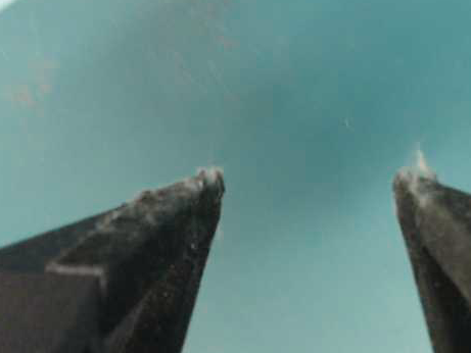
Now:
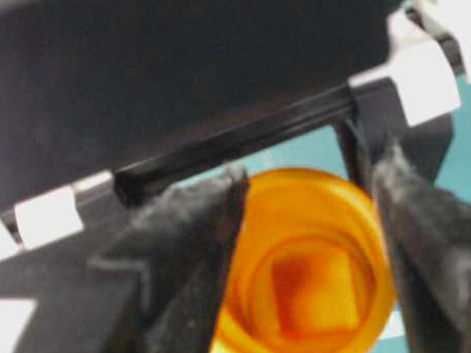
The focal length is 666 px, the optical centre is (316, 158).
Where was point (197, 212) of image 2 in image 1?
on the gripper
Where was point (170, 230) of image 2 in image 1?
on the gripper
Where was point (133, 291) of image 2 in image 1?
on the gripper
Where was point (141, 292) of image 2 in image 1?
on the gripper
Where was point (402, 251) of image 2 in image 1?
on the gripper
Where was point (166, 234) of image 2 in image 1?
on the gripper
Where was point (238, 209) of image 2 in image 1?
on the gripper
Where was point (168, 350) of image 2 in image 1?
on the gripper
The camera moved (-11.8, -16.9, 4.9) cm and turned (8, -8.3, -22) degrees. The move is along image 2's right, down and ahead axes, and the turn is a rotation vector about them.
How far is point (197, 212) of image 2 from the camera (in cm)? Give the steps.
Same point in image 1: it moves with the camera, so can't triangulate
Depth by eye ~ 11.7 cm
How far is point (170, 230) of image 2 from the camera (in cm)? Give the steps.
Same point in image 1: it moves with the camera, so can't triangulate
Depth by eye ~ 10.7 cm
